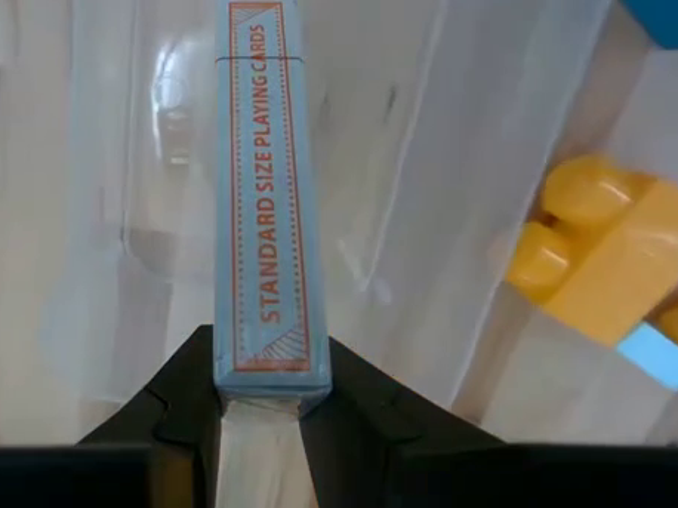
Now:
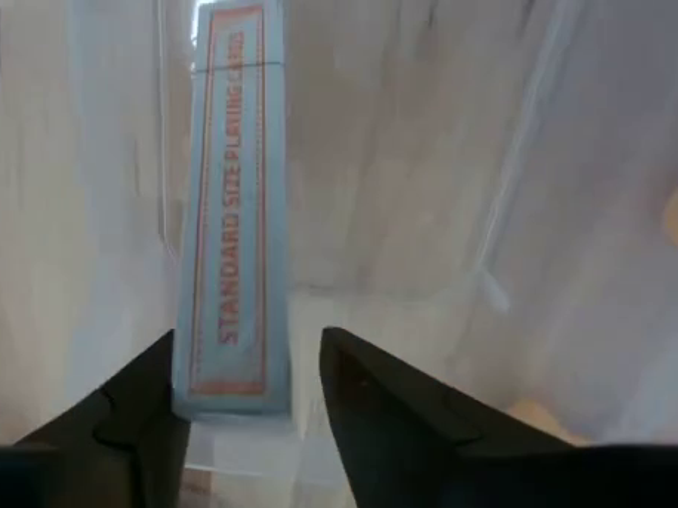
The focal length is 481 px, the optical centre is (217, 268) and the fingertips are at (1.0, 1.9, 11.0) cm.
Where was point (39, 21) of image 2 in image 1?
[33, 82]
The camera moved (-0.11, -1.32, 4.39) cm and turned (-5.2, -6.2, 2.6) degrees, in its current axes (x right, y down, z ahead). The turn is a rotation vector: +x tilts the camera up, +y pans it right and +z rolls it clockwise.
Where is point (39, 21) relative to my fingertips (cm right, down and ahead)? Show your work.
In image 1: (33, 82)
Lens distortion: small
Corrected for the turn = (33, 82) rotated by (5.2, 6.2, -2.6) degrees = (76, 45)
Parallax in x = 76 - 39 = 37 px
Pixels from centre = 76 - 217 = -141 px
Depth = (focal length * move right - pixels from centre * move ahead) / parallax = (481 * (-0.11) - (-141) * 4.39) / 37 = (-52.91 - (-618.99)) / 37 = 566.08 / 37 = 15.3 cm
Right of the camera = (x - centre x) * depth / focal length = (39 - 217) * 15.3 / 481 = -5.7 cm
Down from the camera = (y - centre y) * depth / focal length = (21 - 268) * 15.3 / 481 = -7.9 cm
From the fingertips = (right, down, depth) - fingertips = (-5.7, -7.9, 15.3) - (1.0, 1.9, 11.0) = (-6.7, -9.8, 4.3) cm
Between the fingers? no
